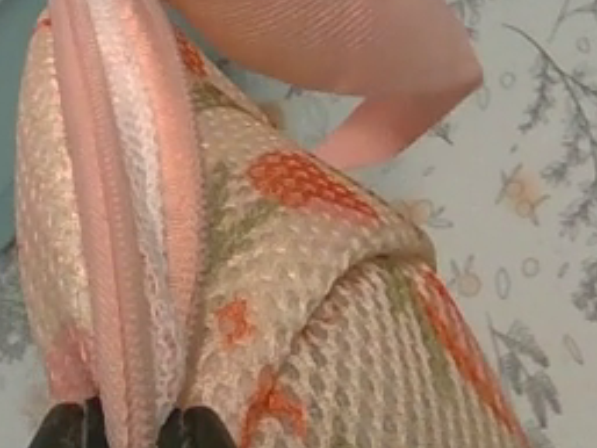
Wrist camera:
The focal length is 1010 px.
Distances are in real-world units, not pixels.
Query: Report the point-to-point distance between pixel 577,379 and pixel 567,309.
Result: About 0.024 m apart.
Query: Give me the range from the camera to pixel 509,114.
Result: Depth: 0.410 m.
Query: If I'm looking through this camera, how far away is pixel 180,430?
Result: Pixel 180,430 sits about 0.085 m away.
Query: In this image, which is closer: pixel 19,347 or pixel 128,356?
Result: Should be pixel 128,356.
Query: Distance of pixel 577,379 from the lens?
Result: 0.361 m from the camera.
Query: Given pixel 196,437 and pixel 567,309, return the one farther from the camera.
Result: Pixel 567,309 is deeper.
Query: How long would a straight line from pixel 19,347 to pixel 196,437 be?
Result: approx 0.432 m
